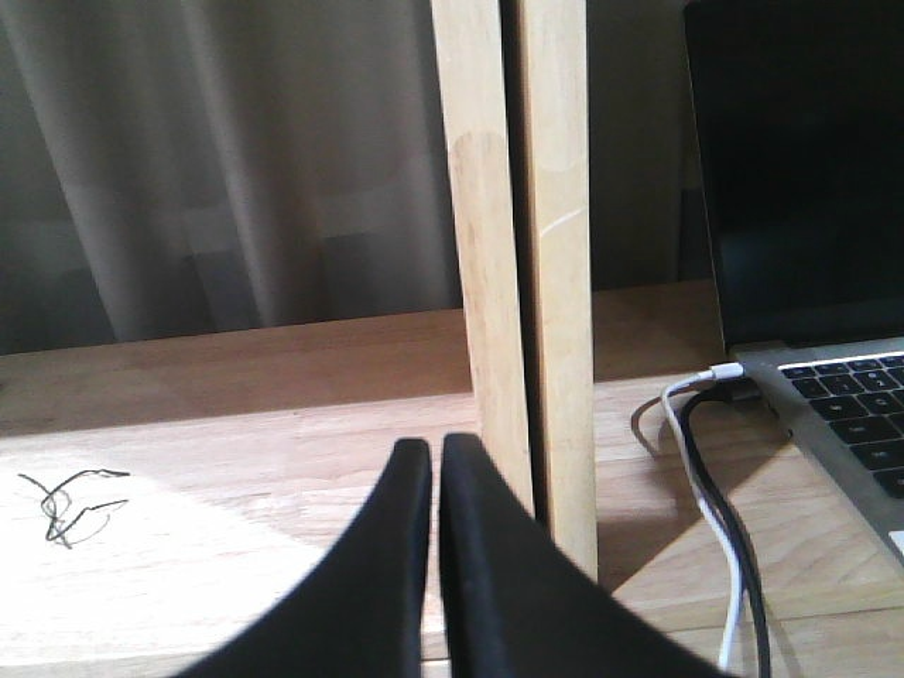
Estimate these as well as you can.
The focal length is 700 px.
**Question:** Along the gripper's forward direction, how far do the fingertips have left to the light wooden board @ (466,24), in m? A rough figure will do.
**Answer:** around 0.11 metres

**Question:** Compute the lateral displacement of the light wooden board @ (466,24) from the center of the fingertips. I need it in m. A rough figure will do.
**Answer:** right: 0.01 metres

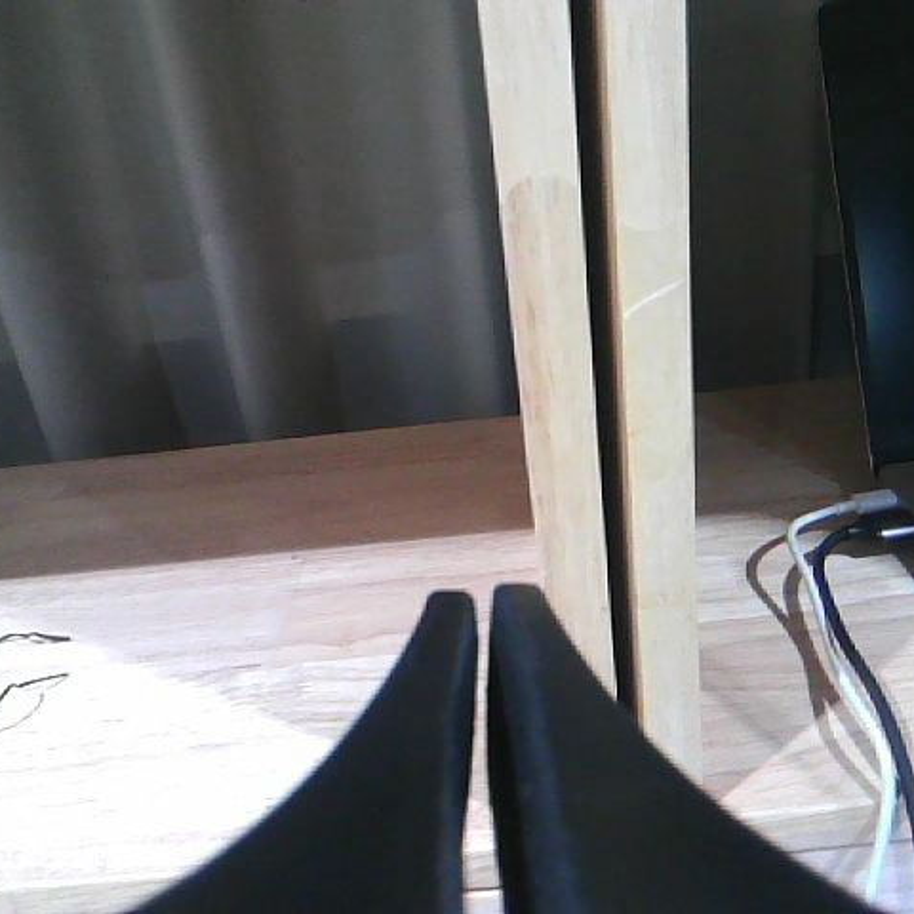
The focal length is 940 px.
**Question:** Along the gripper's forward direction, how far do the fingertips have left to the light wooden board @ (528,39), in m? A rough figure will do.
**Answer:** around 0.11 metres

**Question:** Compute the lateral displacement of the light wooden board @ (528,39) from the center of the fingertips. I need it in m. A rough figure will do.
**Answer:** right: 0.01 metres

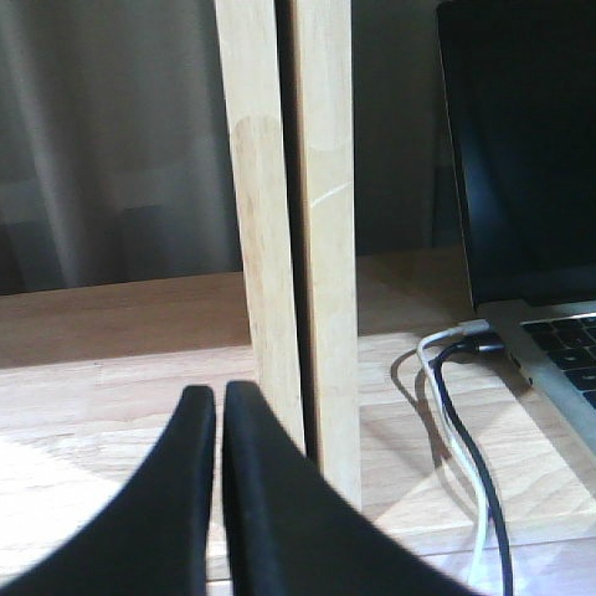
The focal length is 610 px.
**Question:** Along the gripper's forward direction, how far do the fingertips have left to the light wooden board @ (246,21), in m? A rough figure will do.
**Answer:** around 0.11 metres

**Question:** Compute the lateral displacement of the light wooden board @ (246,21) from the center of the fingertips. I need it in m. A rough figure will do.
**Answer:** right: 0.01 metres

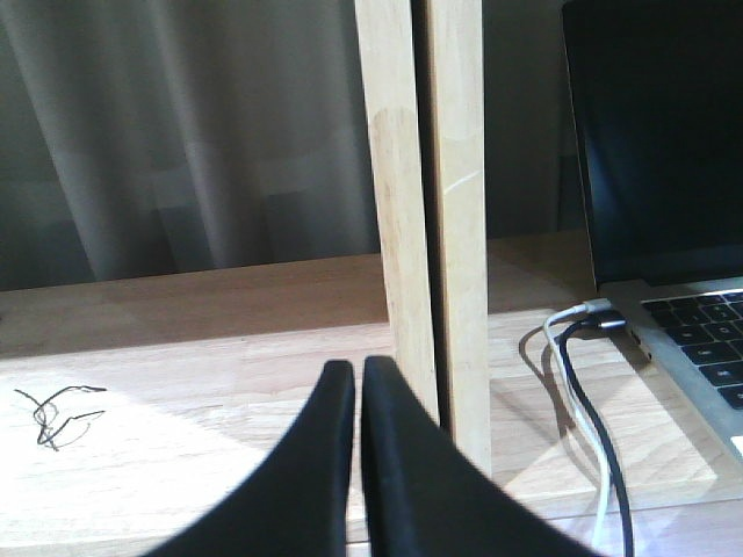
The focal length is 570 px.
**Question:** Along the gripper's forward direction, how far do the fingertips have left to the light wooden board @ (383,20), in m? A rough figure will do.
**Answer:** around 0.11 metres

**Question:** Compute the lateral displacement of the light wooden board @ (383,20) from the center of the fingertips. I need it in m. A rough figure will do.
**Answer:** right: 0.01 metres

